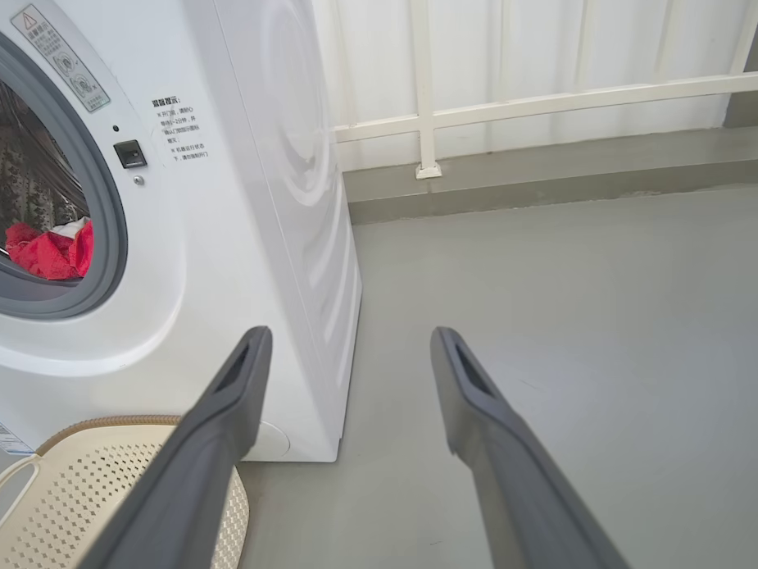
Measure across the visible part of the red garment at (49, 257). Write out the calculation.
Real span ≈ 6.1 cm
Edges: (49, 231), (50, 278)
Span in pixels = √((50 − 49)² + (278 − 231)²) = 47 px
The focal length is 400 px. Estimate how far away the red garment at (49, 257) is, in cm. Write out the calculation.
Distance from the camera = focal length × real span ÷ span in pixels = 400 × 6.1 ÷ 47 = 51.9 cm
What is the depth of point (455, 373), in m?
0.092
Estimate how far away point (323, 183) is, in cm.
60.9
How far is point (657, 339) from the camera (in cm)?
66.6
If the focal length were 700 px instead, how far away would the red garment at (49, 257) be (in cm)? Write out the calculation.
Distance from the camera = focal length × real span ÷ span in pixels = 700 × 6.1 ÷ 47 = 90.9 cm
